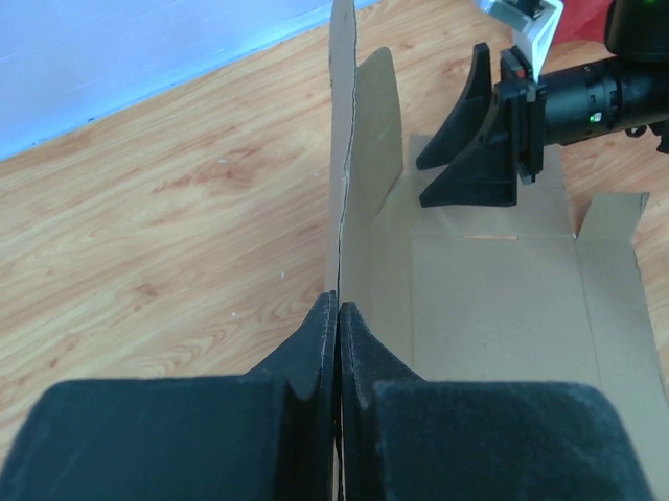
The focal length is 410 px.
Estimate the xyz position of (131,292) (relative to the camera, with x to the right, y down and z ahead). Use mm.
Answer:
(-224, 41, 433)

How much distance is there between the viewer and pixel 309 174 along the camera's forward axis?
47.6cm

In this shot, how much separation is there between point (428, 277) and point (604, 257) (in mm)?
194

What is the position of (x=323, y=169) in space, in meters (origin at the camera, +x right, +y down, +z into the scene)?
(-0.020, -0.099, 0.478)

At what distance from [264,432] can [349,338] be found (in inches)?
2.70

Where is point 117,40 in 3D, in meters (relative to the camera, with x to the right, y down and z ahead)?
(-0.252, -0.242, 0.455)

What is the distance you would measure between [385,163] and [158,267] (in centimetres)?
26.8

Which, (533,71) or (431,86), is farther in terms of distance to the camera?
(431,86)

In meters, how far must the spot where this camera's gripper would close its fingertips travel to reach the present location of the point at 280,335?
0.28

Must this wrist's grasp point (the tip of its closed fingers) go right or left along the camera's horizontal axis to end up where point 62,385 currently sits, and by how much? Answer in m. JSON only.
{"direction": "left", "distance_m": 0.023}

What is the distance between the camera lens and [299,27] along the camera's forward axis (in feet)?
1.80

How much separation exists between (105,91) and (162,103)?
68mm

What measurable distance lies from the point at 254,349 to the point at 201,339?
5.6 cm

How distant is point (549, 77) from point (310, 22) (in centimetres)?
36.2

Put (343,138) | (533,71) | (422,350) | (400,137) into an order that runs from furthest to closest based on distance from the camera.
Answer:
(422,350), (400,137), (533,71), (343,138)

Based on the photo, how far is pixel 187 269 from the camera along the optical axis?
44.1cm

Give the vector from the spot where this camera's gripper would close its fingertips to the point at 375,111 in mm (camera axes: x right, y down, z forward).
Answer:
(26, -122, 146)

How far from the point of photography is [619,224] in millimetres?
445

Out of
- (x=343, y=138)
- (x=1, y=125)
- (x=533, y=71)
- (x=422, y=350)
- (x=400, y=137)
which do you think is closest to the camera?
(x=343, y=138)

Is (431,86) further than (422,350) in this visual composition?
Yes

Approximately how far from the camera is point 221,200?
467 mm

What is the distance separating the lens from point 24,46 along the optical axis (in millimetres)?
415

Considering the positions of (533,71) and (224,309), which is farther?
(224,309)

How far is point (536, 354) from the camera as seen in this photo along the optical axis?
0.40 metres

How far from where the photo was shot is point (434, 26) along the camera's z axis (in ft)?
1.80

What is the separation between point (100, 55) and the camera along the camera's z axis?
0.46 m

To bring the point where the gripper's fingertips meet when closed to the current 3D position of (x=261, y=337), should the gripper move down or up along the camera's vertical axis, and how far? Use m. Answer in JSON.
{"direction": "down", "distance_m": 0.067}
